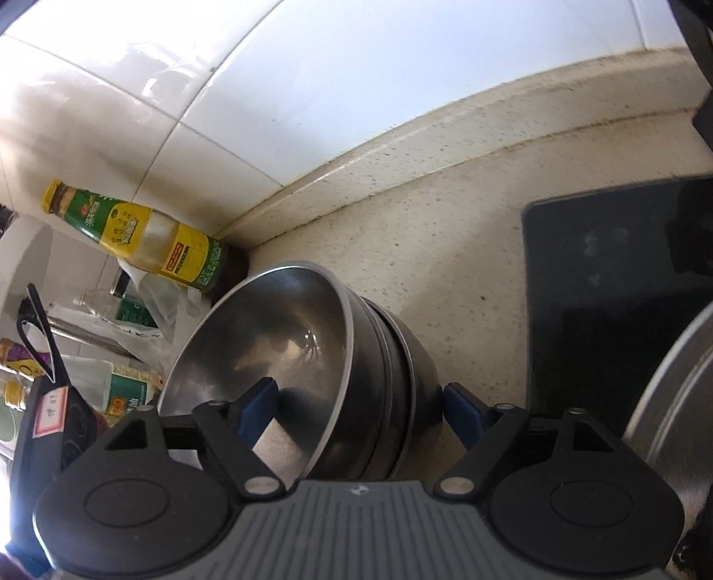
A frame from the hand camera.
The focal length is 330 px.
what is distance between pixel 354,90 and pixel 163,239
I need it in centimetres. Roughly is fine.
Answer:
about 25 centimeters
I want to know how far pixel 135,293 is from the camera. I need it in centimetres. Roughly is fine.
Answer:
about 46 centimeters
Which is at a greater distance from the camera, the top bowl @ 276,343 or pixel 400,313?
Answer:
pixel 400,313
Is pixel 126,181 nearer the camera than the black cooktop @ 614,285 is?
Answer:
no
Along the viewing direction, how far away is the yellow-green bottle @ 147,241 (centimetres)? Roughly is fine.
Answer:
about 30 centimeters
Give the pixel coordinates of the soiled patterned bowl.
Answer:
I can't find the soiled patterned bowl in this picture.
